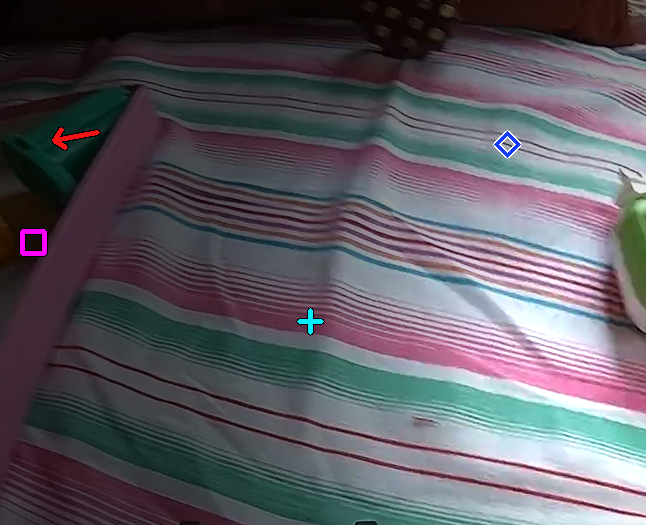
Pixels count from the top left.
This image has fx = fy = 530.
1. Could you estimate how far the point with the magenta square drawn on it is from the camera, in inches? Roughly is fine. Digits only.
8
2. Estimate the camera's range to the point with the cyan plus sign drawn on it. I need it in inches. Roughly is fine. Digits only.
7
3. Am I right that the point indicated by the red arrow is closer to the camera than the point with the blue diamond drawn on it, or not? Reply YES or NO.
YES
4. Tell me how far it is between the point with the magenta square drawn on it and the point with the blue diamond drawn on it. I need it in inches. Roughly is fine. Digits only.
9
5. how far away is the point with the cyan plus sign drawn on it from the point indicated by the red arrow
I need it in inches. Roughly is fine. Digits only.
6
